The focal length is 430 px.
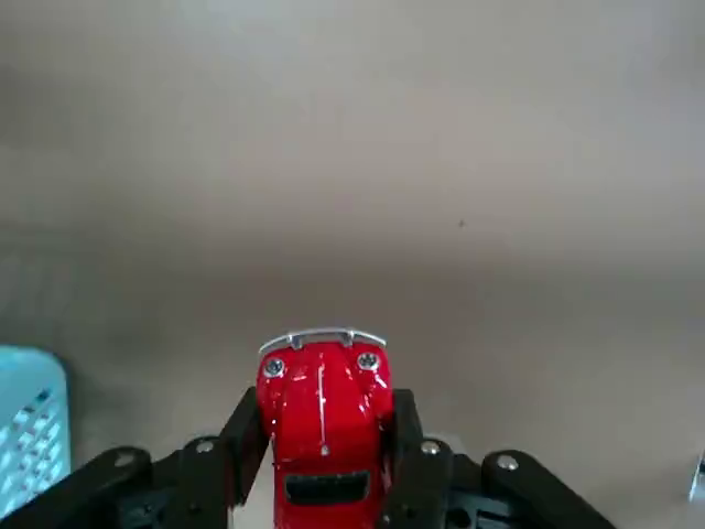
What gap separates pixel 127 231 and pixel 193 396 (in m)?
0.154

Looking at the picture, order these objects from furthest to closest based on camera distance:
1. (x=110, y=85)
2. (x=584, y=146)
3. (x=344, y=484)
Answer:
(x=584, y=146), (x=110, y=85), (x=344, y=484)

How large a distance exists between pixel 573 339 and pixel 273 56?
0.346 meters

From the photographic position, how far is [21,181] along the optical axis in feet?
1.079

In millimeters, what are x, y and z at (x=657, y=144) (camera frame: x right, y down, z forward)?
(245, -102, 343)

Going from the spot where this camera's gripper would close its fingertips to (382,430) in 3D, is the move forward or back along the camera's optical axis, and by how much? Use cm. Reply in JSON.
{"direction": "back", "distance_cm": 2.0}

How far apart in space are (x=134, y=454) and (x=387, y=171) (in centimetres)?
27.8

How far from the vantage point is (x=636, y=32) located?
320 mm

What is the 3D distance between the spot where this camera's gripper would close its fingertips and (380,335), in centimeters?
22.0

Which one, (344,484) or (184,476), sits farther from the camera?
(344,484)

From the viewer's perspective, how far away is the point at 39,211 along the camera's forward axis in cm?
33.5

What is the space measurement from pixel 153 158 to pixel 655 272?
0.431m

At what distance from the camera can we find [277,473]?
0.430ft

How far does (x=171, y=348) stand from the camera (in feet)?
1.210

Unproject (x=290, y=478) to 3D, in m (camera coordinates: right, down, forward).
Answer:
(-0.019, 0.063, 0.128)

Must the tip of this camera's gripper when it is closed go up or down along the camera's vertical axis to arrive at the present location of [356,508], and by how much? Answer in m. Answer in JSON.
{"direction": "down", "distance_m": 0.021}

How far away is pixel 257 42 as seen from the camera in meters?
0.311

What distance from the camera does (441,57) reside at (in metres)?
0.319

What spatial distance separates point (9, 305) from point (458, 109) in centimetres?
40.0

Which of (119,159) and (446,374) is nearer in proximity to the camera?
(119,159)

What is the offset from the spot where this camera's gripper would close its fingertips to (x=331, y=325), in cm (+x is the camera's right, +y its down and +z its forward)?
(-1.2, -0.3, 21.3)

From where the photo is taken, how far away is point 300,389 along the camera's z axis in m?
0.135

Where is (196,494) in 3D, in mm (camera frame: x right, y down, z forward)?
(-31, 44, 84)

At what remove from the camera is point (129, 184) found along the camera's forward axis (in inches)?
13.11

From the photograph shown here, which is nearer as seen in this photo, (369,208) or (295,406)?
(295,406)

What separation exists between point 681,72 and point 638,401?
0.289m

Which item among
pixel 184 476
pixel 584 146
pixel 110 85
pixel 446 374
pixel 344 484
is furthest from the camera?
pixel 446 374
